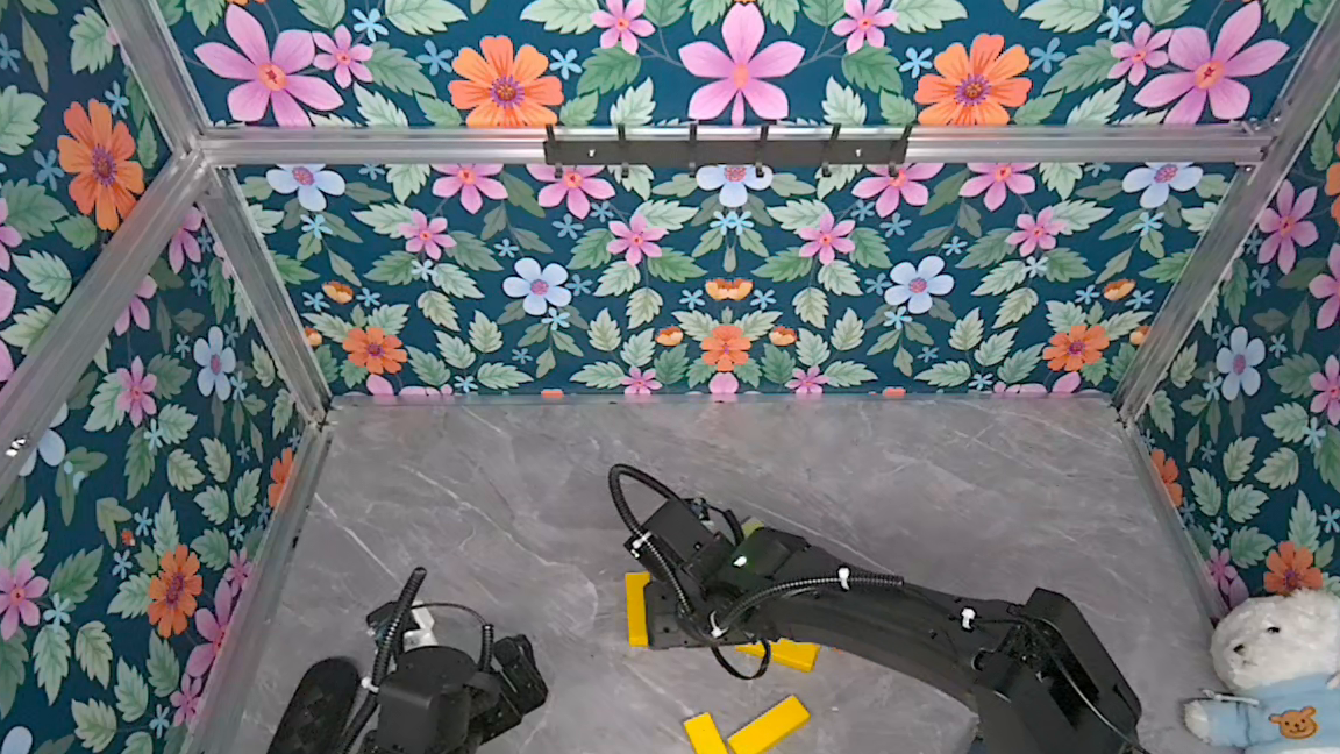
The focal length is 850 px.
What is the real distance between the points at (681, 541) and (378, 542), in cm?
52.8
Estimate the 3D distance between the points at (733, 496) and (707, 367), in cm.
20.9
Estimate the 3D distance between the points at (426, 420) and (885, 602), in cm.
81.8
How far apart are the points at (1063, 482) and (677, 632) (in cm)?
61.9
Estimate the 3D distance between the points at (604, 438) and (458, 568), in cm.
27.3
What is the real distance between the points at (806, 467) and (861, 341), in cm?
19.8
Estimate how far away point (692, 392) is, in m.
1.256
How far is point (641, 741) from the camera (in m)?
0.913
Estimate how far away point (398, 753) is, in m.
0.601
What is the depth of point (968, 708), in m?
0.511
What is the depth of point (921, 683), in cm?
56.7
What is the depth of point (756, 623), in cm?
66.2
